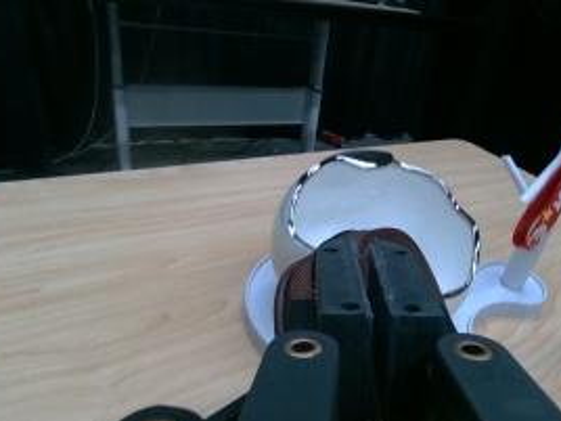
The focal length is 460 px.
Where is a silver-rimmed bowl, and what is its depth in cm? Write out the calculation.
Pixel: (375, 197)
Opposite edges: (281, 207), (479, 230)
Apparent size = √((479 - 281)² + (230 - 207)²) = 199 px
True size ≈ 13.2 cm
Depth = focal length × true size / apparent size = 460 × 13.2 / 199 = 30.5 cm
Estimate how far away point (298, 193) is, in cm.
28.0
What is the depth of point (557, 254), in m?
0.469
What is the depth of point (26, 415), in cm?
24.3
